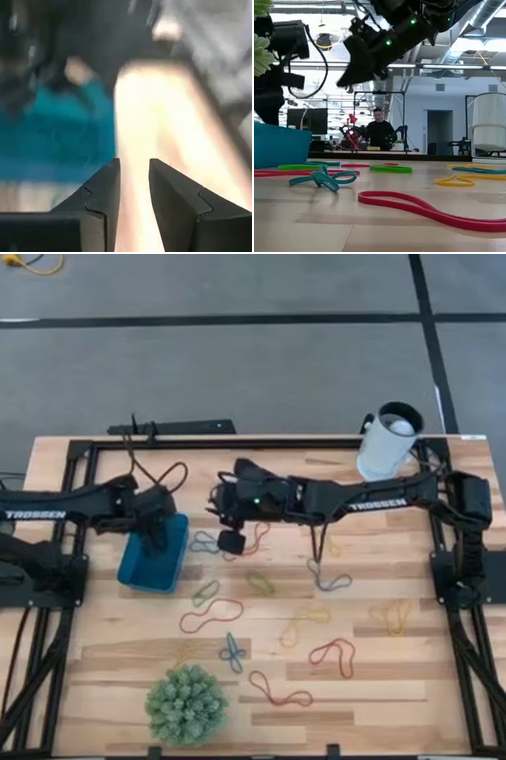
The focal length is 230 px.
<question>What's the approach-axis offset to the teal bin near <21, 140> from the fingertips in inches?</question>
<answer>7.0 inches</answer>
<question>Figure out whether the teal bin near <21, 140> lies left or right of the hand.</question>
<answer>left</answer>
